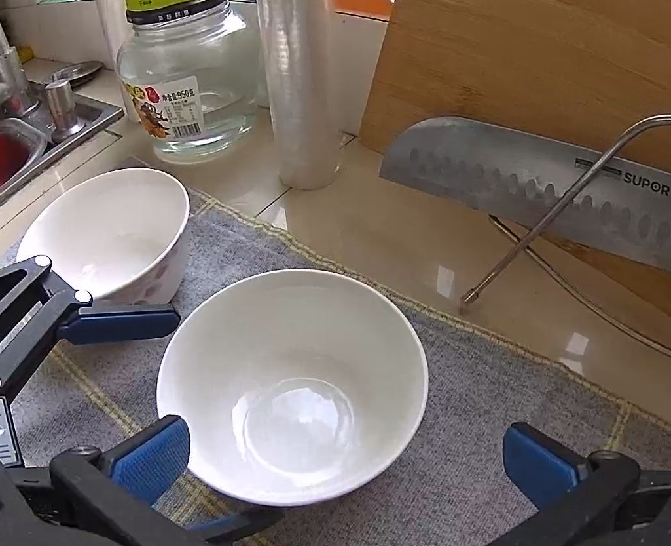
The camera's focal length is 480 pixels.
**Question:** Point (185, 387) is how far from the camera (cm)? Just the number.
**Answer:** 20.0

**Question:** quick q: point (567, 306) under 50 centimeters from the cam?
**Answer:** yes

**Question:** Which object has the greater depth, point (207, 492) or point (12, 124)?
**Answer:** point (12, 124)

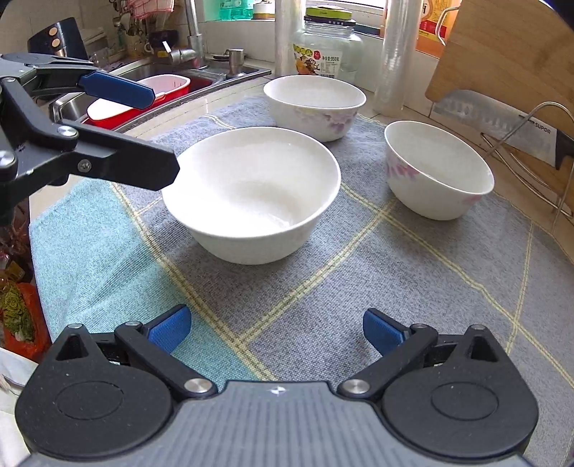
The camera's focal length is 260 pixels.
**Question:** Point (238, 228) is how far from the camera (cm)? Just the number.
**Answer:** 19.4

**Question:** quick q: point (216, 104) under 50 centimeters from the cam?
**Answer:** yes

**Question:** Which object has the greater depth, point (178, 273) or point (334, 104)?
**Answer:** point (334, 104)

